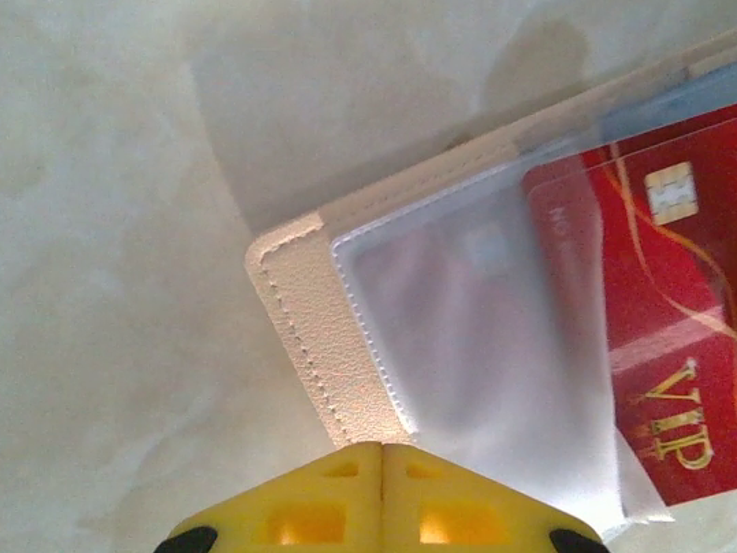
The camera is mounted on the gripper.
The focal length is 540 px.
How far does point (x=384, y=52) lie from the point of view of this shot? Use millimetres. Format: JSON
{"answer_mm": 102}

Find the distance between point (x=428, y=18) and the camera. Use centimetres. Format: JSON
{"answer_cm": 10.2}

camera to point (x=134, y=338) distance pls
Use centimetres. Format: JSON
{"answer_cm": 10.6}

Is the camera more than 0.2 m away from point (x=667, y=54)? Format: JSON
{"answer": false}

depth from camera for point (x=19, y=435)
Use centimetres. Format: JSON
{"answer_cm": 10.6}

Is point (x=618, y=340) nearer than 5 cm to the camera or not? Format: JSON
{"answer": false}

